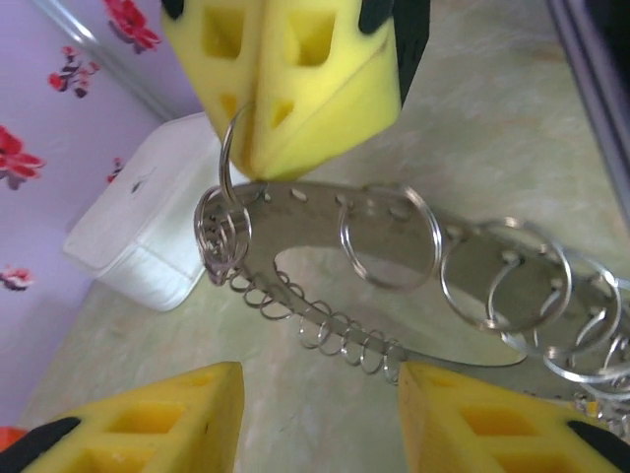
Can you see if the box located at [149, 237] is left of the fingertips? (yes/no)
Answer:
Yes
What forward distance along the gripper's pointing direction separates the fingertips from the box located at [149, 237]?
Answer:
~28.6 centimeters
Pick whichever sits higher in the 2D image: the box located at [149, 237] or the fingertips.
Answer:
The box located at [149, 237]
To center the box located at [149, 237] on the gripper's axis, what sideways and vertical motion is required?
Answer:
Left by 18.4 centimeters, then down by 13.0 centimeters
